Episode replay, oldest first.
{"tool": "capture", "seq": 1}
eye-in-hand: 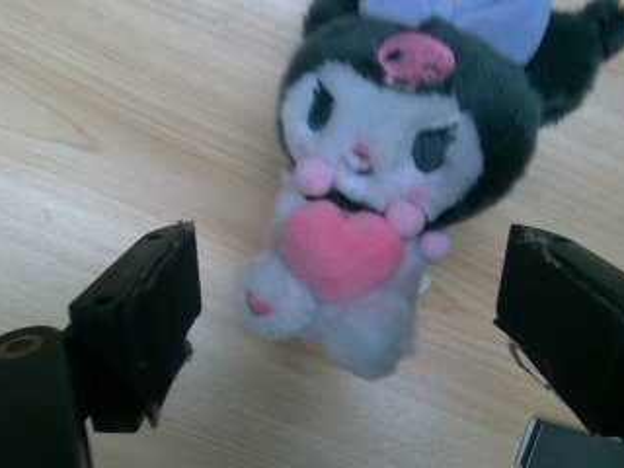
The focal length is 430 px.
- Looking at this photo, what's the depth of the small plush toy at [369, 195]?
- roughly 110 millimetres
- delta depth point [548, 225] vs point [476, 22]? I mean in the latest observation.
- roughly 54 millimetres
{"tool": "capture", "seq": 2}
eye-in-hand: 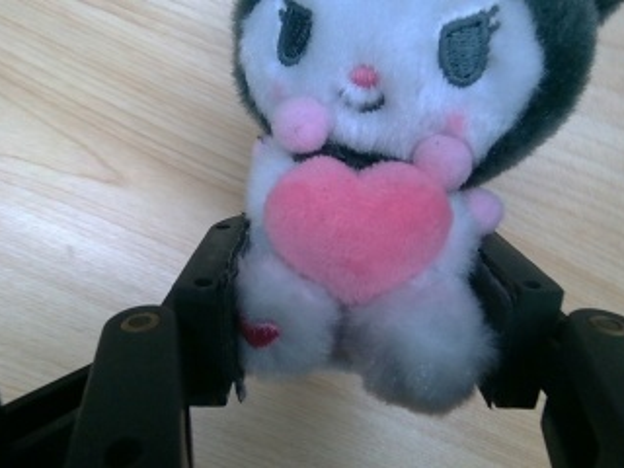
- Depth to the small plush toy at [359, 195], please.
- roughly 68 millimetres
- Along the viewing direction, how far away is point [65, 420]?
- roughly 63 millimetres
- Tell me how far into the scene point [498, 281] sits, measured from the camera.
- roughly 77 millimetres
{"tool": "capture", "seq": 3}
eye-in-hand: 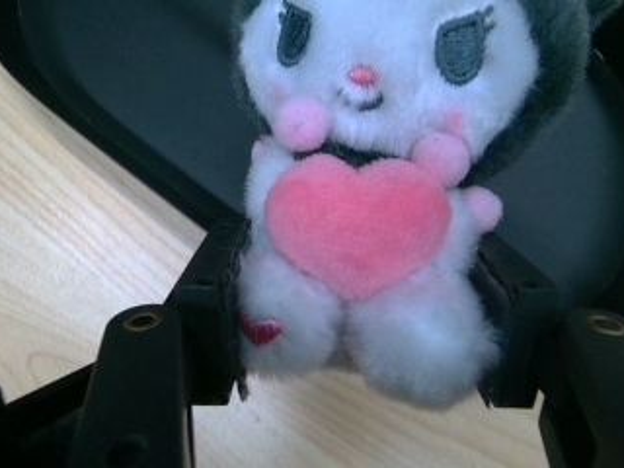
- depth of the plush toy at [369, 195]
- roughly 68 millimetres
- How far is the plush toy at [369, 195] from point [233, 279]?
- roughly 30 millimetres
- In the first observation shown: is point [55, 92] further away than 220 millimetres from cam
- nope
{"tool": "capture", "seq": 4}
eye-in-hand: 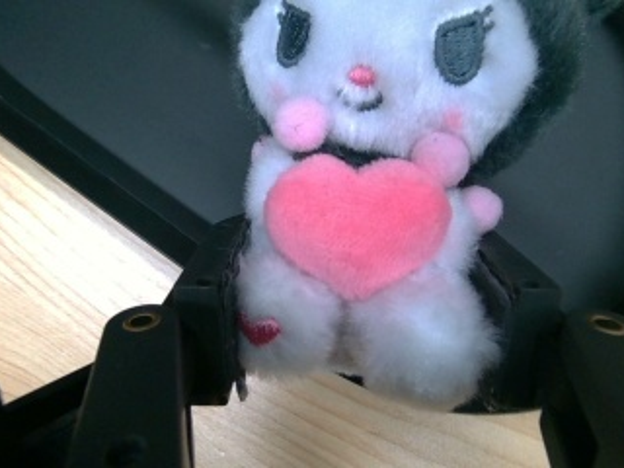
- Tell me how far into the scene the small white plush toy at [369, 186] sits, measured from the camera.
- roughly 69 millimetres
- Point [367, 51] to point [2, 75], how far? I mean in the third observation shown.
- roughly 194 millimetres
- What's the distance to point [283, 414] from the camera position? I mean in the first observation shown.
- roughly 162 millimetres
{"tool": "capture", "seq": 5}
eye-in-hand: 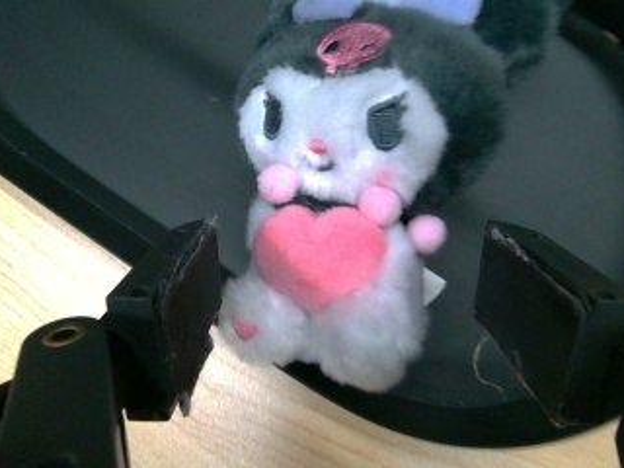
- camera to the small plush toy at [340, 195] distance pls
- roughly 104 millimetres
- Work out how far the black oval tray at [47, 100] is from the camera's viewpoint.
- roughly 161 millimetres
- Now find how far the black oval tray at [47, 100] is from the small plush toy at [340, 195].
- roughly 128 millimetres
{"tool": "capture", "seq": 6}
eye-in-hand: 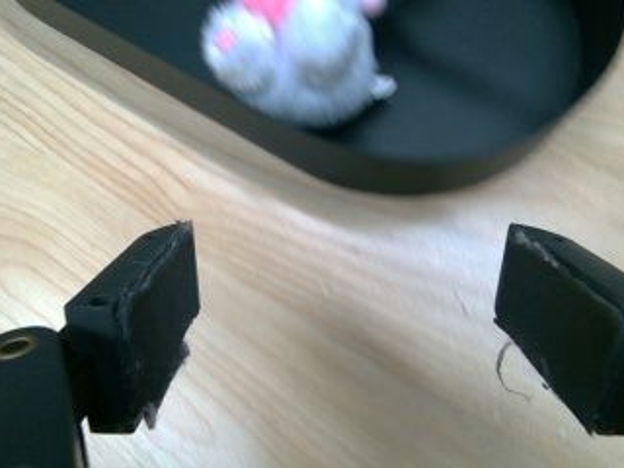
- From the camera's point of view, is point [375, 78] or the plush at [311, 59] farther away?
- point [375, 78]
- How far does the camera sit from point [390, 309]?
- roughly 145 millimetres
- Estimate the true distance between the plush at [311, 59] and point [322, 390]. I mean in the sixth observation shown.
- roughly 104 millimetres
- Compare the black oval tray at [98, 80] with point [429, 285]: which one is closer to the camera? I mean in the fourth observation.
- point [429, 285]
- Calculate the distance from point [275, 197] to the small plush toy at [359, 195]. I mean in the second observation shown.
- roughly 14 millimetres
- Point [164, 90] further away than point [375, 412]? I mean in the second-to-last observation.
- yep
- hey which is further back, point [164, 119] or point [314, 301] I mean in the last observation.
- point [164, 119]
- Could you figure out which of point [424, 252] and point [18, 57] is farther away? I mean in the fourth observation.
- point [18, 57]
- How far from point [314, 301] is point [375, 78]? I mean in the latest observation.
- roughly 81 millimetres
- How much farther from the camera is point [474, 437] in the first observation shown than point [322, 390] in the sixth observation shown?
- 30 millimetres
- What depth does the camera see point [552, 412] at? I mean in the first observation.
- roughly 169 millimetres
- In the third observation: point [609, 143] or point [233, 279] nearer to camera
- point [233, 279]
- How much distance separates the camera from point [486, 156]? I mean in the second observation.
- roughly 74 millimetres
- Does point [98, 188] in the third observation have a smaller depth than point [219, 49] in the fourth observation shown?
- nope
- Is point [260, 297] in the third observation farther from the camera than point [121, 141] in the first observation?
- nope
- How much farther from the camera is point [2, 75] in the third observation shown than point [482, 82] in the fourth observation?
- 121 millimetres
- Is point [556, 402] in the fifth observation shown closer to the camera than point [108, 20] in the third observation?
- yep
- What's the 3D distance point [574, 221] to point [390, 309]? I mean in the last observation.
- roughly 75 millimetres
